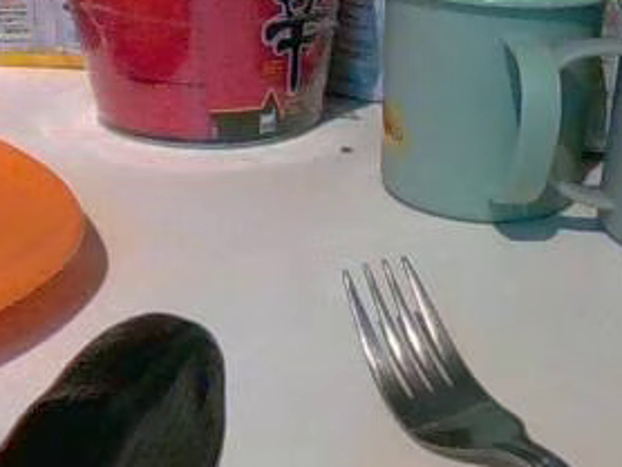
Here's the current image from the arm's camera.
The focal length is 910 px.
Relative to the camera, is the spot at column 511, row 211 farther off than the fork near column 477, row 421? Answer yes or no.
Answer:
Yes.
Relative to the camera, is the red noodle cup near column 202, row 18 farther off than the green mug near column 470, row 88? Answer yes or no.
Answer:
Yes.
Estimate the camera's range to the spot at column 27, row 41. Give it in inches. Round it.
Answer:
20 inches.
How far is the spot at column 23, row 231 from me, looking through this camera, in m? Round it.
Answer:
0.29 meters.
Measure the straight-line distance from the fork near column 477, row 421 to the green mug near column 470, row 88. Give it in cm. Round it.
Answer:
14 centimeters.
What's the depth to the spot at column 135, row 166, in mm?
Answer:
382 millimeters.
